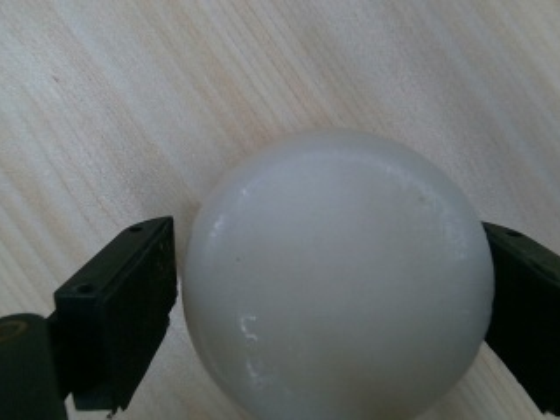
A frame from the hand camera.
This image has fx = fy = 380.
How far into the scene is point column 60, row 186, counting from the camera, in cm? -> 10.7 centimetres.
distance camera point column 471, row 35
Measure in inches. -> 4.1 inches.
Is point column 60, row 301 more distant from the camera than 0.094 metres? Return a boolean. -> False
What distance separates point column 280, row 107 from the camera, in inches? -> 4.1 inches.
